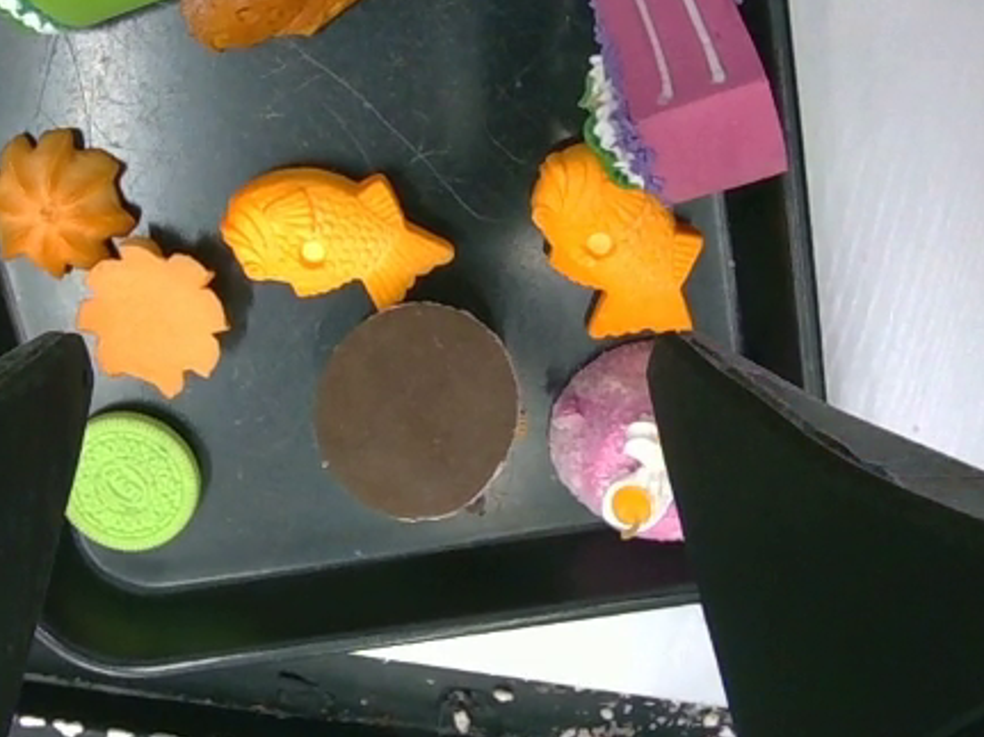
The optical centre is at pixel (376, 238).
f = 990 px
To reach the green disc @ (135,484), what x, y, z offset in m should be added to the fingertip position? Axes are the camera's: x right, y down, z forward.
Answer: -0.071, 0.058, 0.148
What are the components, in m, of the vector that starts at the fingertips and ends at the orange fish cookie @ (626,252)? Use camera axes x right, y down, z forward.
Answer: 0.069, -0.013, 0.117
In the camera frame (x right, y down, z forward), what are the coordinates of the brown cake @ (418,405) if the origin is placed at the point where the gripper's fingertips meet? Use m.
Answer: 0.013, 0.027, 0.112
